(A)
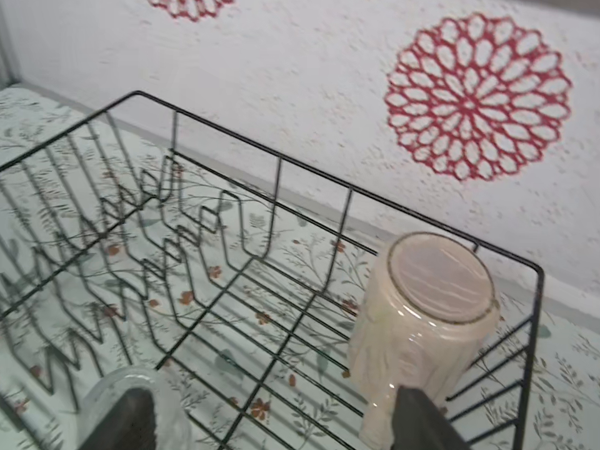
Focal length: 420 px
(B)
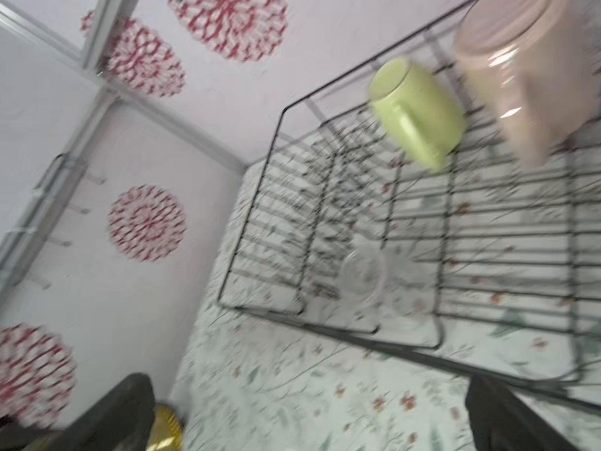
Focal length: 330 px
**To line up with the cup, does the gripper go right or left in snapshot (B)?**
right

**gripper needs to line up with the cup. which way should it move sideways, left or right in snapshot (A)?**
right

